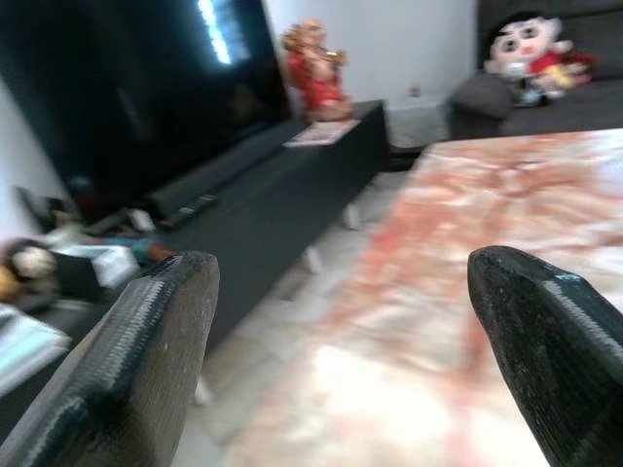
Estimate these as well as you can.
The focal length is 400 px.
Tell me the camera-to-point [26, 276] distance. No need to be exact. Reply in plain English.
It's roughly 97 centimeters from the lens.
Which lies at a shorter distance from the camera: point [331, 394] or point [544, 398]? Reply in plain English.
Point [544, 398] is nearer.
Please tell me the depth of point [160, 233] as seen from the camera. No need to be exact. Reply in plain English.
About 106 centimeters.
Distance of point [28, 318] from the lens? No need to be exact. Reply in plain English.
I'd estimate 77 centimeters.
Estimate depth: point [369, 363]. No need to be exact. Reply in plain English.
Point [369, 363] sits about 34 centimeters away.
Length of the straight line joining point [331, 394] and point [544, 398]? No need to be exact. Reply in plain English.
~27 centimeters
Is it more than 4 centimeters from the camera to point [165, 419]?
yep
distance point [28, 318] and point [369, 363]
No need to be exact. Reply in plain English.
It's about 75 centimeters.
